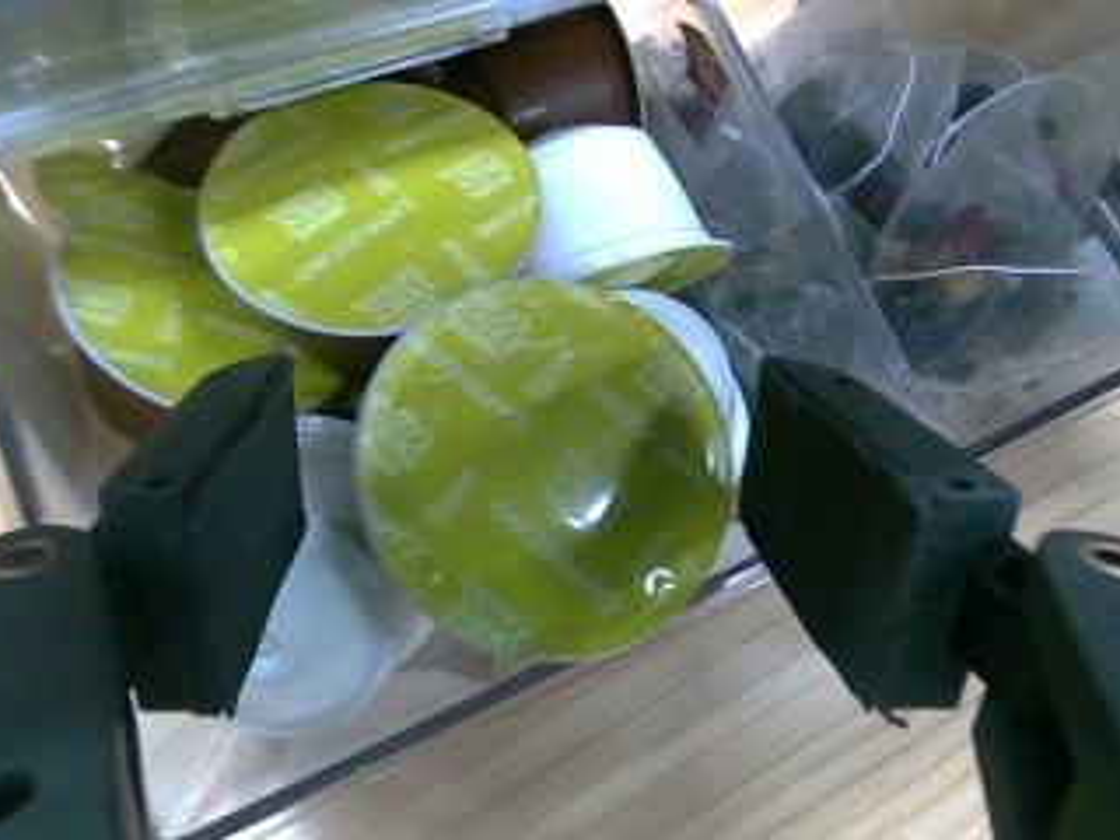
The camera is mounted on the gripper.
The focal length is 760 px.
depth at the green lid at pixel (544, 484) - 4.0 inches
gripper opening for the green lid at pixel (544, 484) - 2.1 inches
